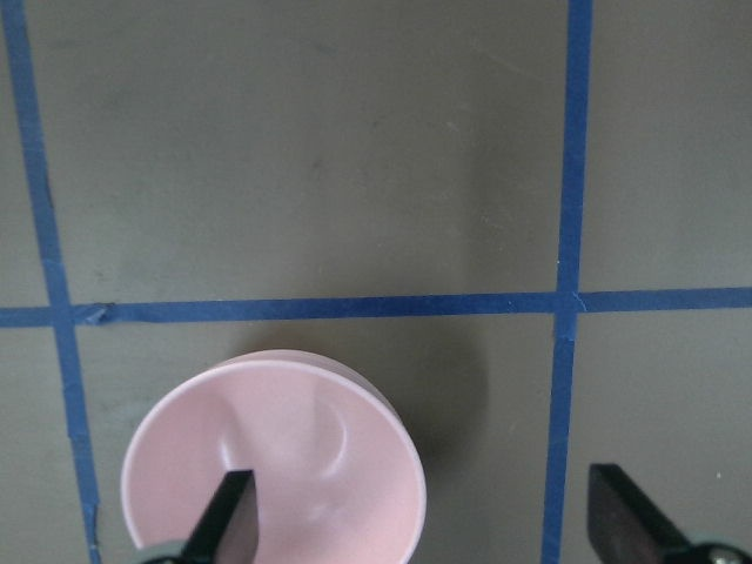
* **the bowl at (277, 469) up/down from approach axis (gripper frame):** Down by 4.5 centimeters
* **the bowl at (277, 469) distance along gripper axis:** 10.4 centimeters
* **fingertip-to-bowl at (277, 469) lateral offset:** Left by 6.3 centimeters
